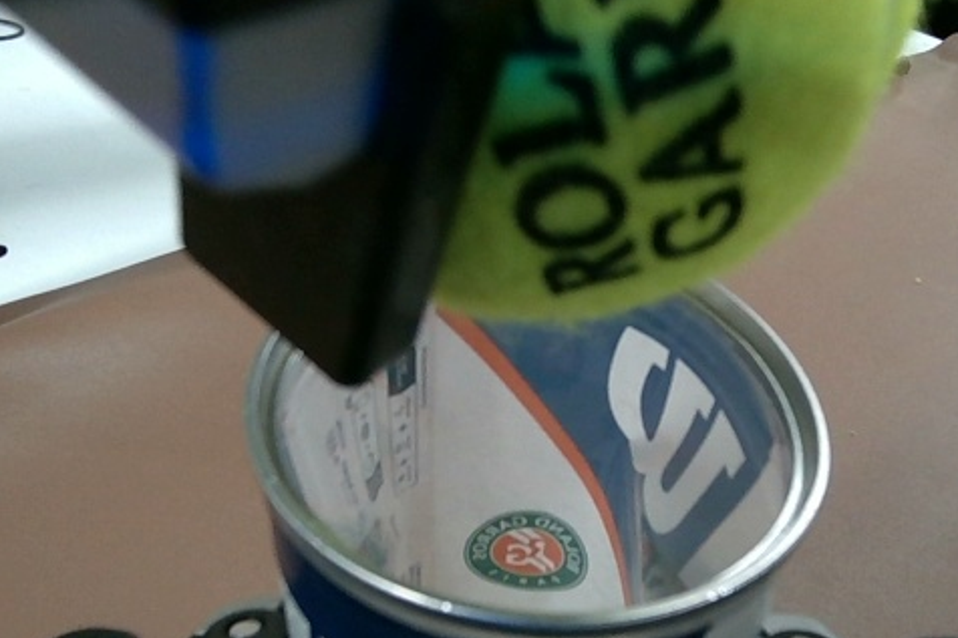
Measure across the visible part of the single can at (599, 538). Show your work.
Real size ≈ 6.8 cm
Endpoints: (282, 568), (811, 519)
Size in pixels = √((811 − 282)² + (568 − 519)²) = 531 px
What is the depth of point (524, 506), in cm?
15.1
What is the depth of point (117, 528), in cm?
29.9
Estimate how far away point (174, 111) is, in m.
0.067
